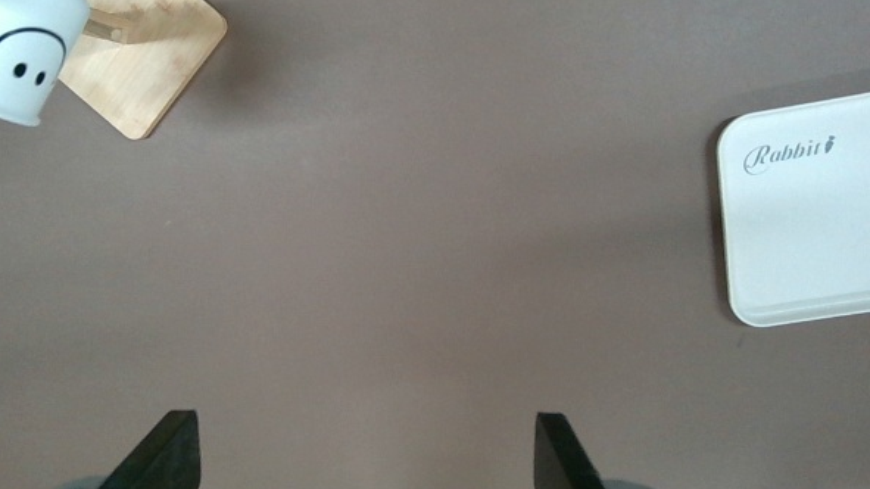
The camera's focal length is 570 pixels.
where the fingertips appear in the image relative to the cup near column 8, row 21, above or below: below
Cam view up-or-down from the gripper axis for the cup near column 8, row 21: up
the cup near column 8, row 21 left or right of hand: left
